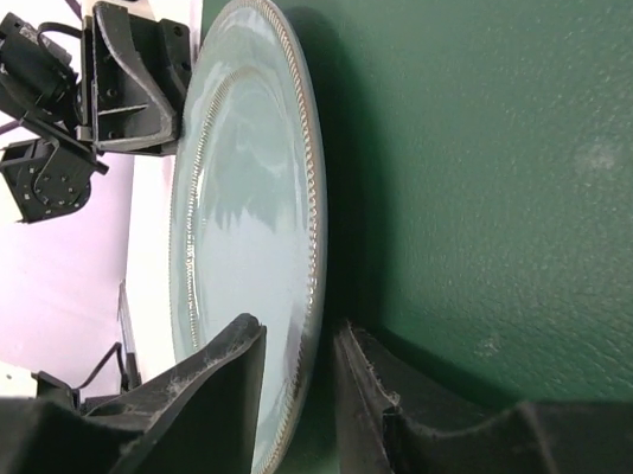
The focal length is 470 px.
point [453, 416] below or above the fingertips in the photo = below
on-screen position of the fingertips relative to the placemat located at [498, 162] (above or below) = below
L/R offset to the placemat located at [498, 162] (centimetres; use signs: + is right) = +4.1
